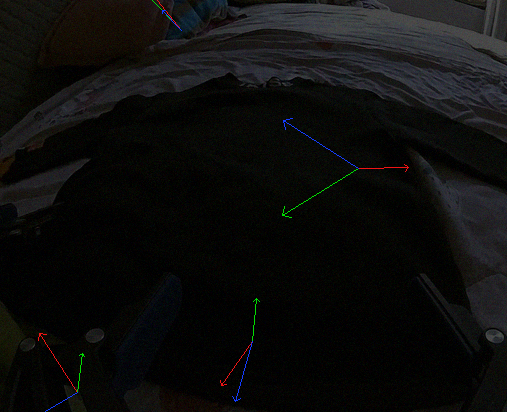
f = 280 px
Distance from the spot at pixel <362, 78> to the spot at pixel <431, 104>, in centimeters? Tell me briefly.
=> Straight line: 15.1 centimetres.
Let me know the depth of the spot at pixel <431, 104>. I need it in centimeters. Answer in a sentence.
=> It's 37.9 centimetres away.
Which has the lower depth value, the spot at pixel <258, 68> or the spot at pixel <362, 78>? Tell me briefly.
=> the spot at pixel <362, 78>
